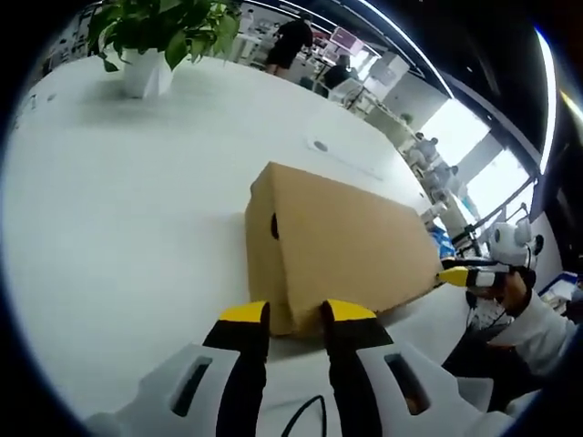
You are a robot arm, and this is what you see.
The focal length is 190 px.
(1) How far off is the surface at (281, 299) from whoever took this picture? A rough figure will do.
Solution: 5 inches
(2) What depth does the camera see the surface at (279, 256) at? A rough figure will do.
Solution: 5 inches
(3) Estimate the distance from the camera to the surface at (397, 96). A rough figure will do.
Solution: 187 inches
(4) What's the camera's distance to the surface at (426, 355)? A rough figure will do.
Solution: 10 inches
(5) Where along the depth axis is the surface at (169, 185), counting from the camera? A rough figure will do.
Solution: 8 inches
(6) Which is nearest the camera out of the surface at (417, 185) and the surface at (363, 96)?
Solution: the surface at (417, 185)
